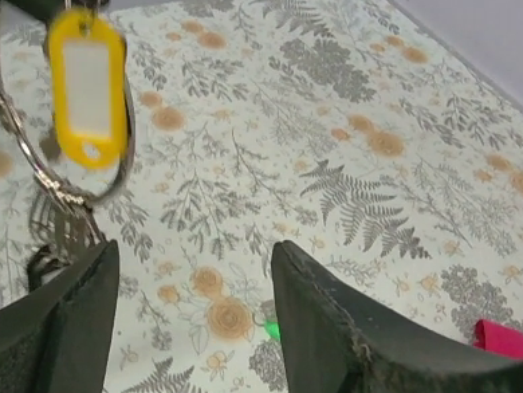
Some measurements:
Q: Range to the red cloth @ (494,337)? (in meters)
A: Depth: 0.447m.
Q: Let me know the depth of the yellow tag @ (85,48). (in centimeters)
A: It's roughly 14.8cm from the lens.
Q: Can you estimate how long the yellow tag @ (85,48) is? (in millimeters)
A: Probably 48mm.
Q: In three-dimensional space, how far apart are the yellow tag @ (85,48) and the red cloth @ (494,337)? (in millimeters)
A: About 447mm.
